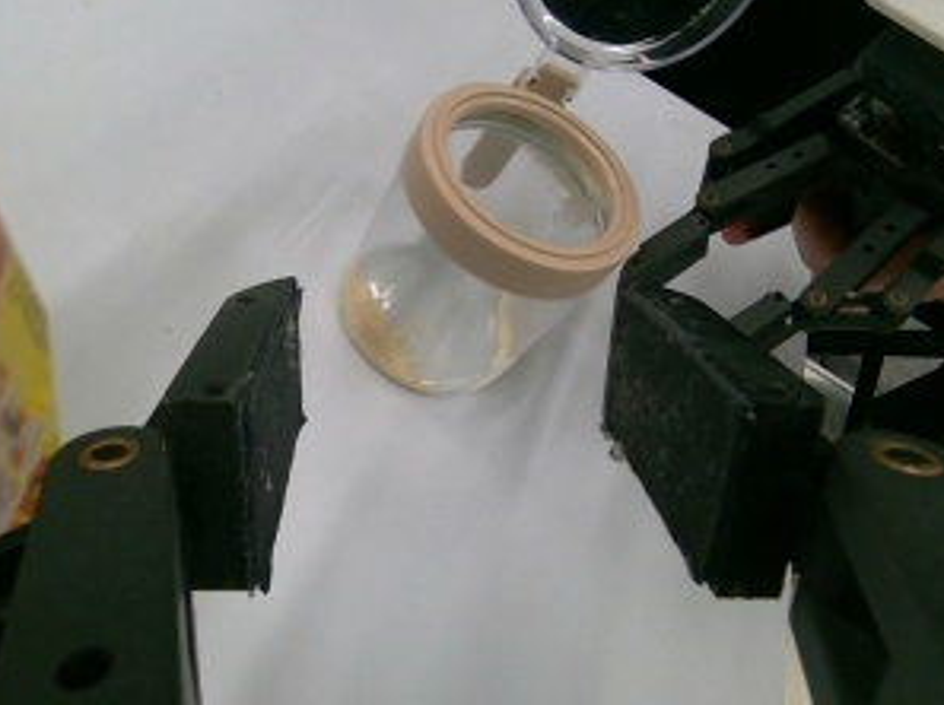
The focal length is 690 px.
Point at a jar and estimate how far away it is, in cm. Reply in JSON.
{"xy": [503, 233], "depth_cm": 20.2}
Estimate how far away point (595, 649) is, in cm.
24.4
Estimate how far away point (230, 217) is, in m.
0.287
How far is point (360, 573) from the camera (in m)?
0.230
